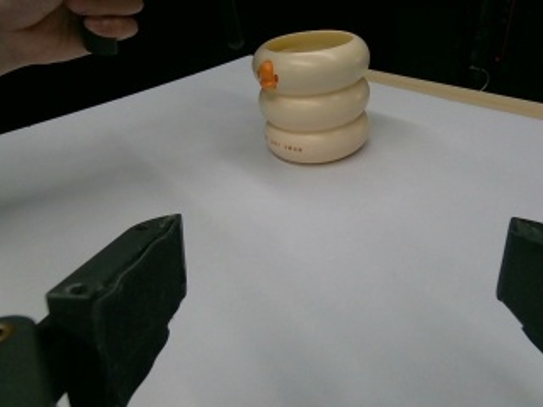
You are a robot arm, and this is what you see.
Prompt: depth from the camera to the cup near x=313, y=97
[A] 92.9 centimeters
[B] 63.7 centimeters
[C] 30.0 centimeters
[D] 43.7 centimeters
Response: [C] 30.0 centimeters

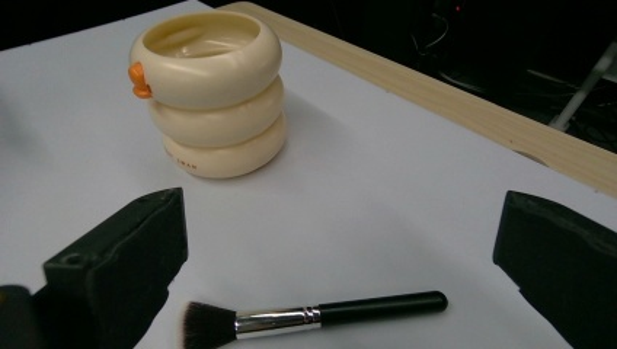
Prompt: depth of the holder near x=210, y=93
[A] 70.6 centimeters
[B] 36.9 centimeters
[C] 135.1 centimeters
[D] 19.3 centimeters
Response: [D] 19.3 centimeters

